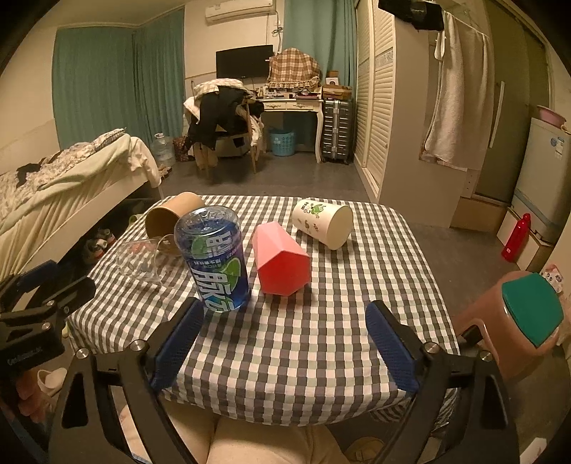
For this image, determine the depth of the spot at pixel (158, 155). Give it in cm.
224.9 centimeters or so.

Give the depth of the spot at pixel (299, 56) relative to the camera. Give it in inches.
The depth is 73.6 inches.

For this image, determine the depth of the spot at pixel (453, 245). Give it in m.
Its depth is about 1.135 meters.

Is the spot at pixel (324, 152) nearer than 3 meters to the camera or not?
yes

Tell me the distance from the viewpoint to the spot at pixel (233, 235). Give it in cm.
That's 21.1 centimeters.

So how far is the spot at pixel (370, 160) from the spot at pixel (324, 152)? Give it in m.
My estimate is 0.656 meters.

